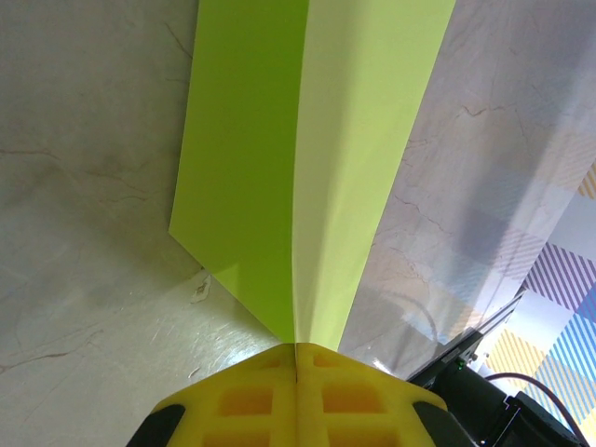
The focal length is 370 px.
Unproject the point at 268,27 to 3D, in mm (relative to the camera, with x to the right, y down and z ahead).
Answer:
(-5, -39, 72)

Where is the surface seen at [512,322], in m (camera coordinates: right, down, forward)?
(0.401, 0.179, 0.661)

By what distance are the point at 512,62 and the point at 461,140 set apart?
0.153 ft

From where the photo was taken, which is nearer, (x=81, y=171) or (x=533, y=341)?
(x=81, y=171)

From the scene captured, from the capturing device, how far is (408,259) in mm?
208

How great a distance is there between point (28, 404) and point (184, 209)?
0.200ft

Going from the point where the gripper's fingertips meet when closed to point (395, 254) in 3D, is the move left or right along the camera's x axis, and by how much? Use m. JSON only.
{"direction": "right", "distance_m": 0.053}

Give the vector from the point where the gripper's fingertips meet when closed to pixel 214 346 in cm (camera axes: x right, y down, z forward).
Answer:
(-2.8, 0.7, 3.4)

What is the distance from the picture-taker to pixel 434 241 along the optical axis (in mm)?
223

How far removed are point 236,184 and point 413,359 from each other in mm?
303

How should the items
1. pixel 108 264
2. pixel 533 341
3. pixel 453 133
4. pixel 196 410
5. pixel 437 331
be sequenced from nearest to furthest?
pixel 196 410 < pixel 108 264 < pixel 453 133 < pixel 437 331 < pixel 533 341

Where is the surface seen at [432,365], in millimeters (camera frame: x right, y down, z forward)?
(148, 149, 385)

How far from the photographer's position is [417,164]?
0.537ft

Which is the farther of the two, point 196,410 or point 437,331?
point 437,331

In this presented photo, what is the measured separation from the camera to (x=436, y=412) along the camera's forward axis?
60 millimetres

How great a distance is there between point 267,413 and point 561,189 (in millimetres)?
497

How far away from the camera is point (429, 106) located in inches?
5.83

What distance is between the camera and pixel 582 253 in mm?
581

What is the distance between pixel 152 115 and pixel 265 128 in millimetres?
24

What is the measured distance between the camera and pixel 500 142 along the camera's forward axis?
221 mm

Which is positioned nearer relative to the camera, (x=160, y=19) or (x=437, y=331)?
(x=160, y=19)

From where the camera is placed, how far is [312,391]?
6.7 cm

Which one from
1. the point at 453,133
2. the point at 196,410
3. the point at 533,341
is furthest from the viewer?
the point at 533,341

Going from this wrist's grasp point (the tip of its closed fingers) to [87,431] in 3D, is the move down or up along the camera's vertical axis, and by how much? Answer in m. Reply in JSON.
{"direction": "down", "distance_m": 0.025}

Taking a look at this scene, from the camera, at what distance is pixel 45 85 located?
0.062 metres

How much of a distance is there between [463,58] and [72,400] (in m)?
0.180

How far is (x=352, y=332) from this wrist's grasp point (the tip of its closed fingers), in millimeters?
117
